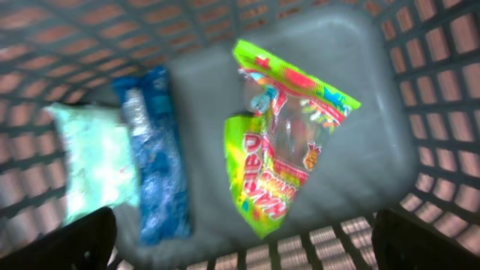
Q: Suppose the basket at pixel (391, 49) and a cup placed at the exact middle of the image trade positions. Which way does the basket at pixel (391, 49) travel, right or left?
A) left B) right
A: A
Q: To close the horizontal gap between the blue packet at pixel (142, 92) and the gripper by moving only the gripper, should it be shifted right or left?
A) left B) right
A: A
